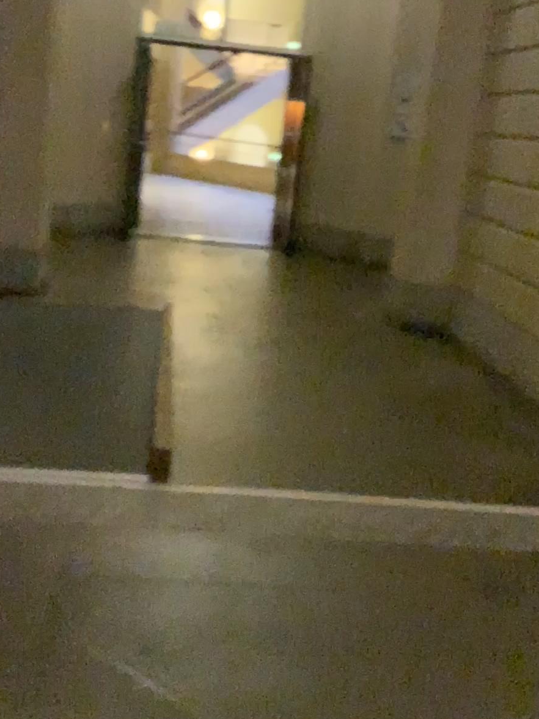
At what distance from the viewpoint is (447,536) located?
2.65 metres

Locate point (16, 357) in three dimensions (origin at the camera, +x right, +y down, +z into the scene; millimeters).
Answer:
(-1107, -8, 4325)

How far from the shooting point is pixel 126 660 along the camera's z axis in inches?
75.7

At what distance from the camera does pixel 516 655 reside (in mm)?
2095

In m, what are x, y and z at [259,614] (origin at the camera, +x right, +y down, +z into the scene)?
(-0.02, 0.54, 2.14)

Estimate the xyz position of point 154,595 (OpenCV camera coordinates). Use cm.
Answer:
(-25, 51, 218)

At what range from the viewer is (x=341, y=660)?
2002 millimetres

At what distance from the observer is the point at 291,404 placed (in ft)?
16.4

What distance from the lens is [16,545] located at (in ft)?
7.67

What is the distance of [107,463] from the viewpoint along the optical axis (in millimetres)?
3088

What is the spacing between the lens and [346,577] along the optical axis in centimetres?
235

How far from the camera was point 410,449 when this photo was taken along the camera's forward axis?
4592 millimetres
